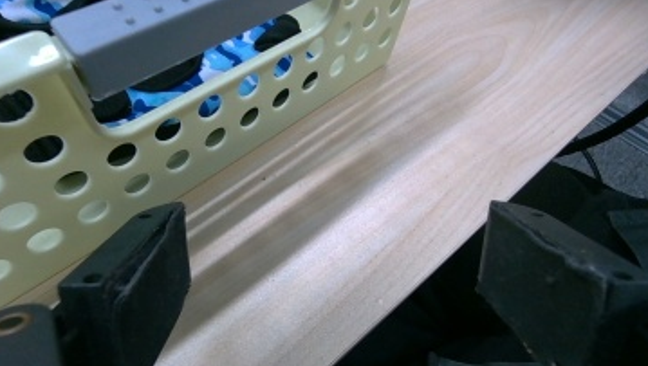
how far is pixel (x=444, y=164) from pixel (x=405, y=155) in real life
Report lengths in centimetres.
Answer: It comes to 1.7 cm.
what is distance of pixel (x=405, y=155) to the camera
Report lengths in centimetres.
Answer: Roughly 16.8 cm.
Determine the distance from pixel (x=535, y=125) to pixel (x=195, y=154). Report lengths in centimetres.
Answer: Close to 15.3 cm.
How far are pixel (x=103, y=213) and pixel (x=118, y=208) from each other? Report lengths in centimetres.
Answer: Approximately 0.5 cm.
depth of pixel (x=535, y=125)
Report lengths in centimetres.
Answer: Its depth is about 18.7 cm.
